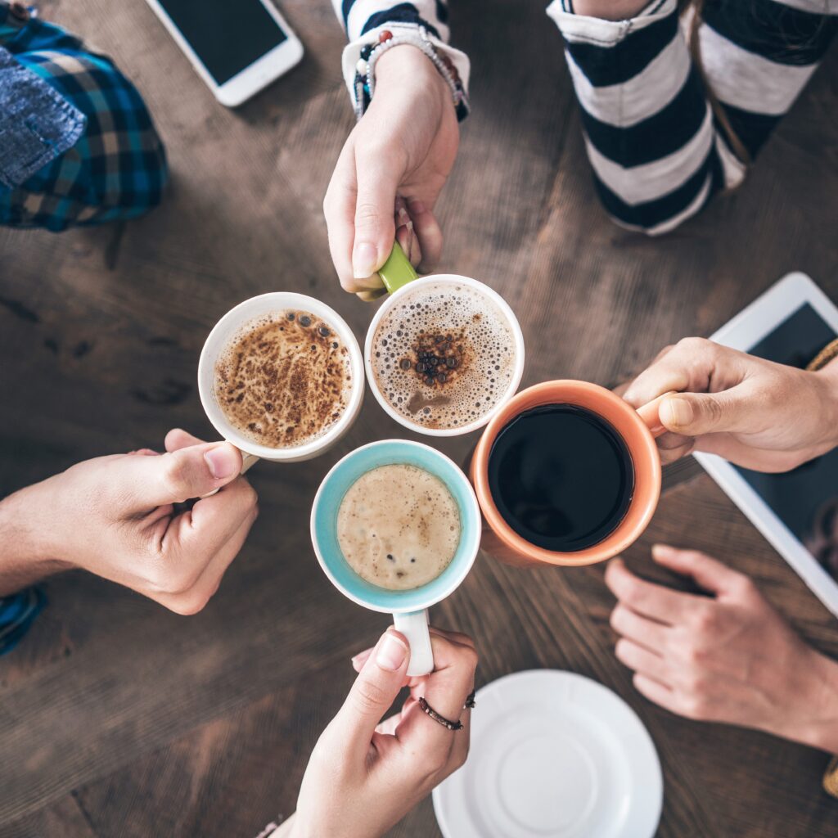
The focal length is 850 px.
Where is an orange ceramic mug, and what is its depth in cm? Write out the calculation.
Position in the image: (629, 434)
Endpoints: (482, 547), (668, 394)
Size in the image = sqrt((668 - 482)^2 + (547 - 394)^2) = 241 px
Actual size ≈ 11.4 cm
Depth = focal length * actual size / size in the image = 850 * 11.4 / 241 = 40.2 cm
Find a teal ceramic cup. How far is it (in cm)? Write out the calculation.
Position in the image: (383, 596)
Endpoints: (376, 443), (421, 673)
Size in the image = sqrt((421 - 376)^2 + (673 - 443)^2) = 234 px
Actual size ≈ 11.9 cm
Depth = focal length * actual size / size in the image = 850 * 11.9 / 234 = 43.2 cm
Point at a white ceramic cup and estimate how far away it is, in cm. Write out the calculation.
Position in the image: (235, 329)
Endpoints: (265, 294), (286, 461)
Size in the image = sqrt((286 - 265)^2 + (461 - 294)^2) = 168 px
Actual size ≈ 8.7 cm
Depth = focal length * actual size / size in the image = 850 * 8.7 / 168 = 44.0 cm
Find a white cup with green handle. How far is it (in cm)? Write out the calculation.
Position in the image: (425, 391)
Endpoints: (395, 244), (473, 430)
Size in the image = sqrt((473 - 395)^2 + (430 - 244)^2) = 202 px
Actual size ≈ 10.5 cm
Depth = focal length * actual size / size in the image = 850 * 10.5 / 202 = 44.2 cm
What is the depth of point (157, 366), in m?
0.558
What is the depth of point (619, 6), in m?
0.442
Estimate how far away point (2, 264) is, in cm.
57.2
